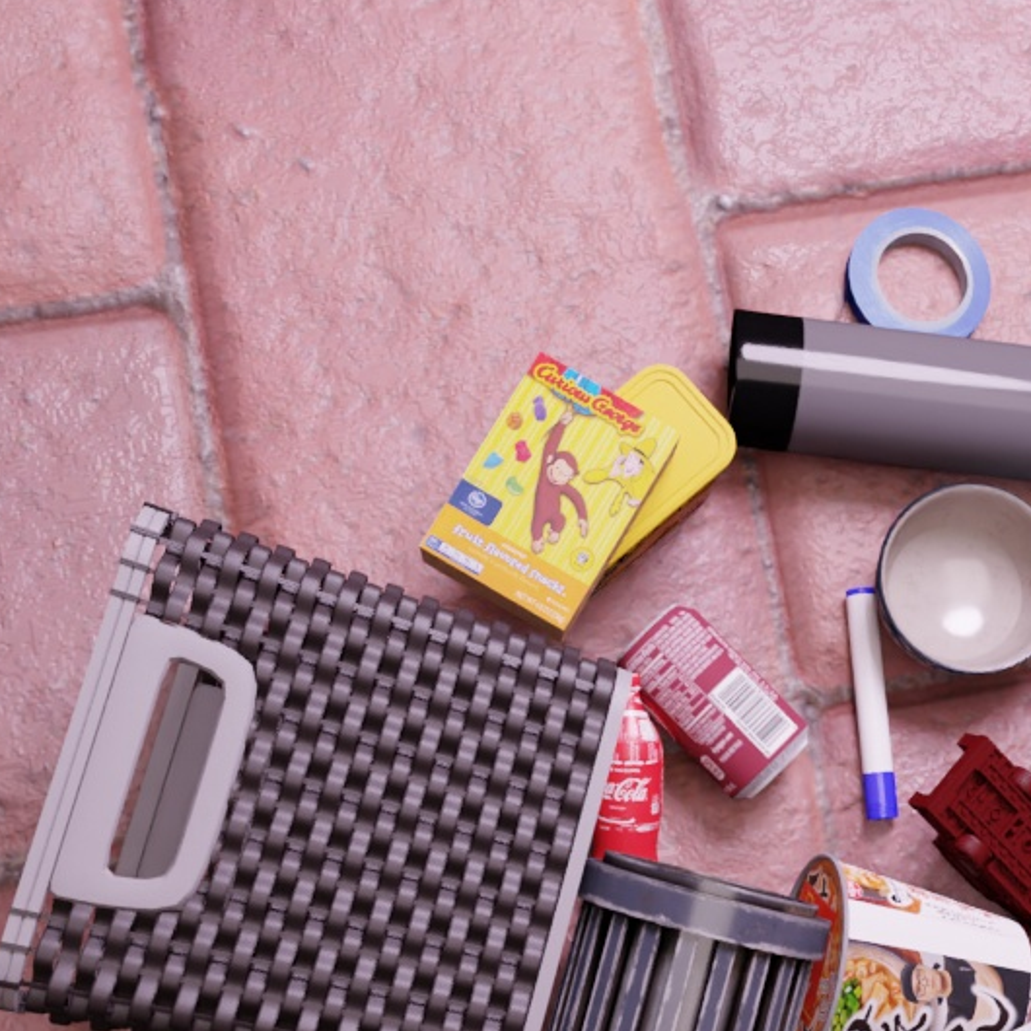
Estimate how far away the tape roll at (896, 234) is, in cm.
113.4
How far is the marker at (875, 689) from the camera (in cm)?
109.2
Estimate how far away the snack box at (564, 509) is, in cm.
97.2
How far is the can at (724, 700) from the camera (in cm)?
105.8
